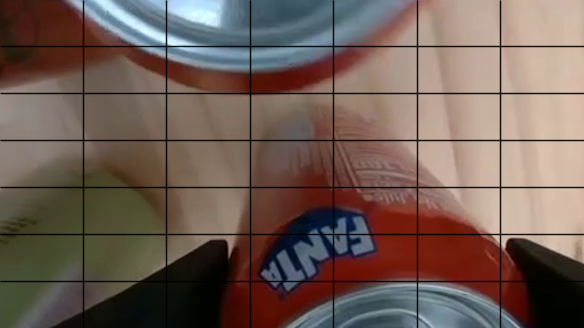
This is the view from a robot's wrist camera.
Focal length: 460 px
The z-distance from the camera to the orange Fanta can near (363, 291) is 7 cm.
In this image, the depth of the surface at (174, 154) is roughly 19 cm.
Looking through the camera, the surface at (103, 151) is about 18 cm away.
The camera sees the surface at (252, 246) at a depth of 9 cm.
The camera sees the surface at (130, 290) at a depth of 8 cm.
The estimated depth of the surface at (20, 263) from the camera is 12 cm.
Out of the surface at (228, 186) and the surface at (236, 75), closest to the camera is the surface at (236, 75).
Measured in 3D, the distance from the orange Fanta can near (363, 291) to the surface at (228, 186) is 13 cm.
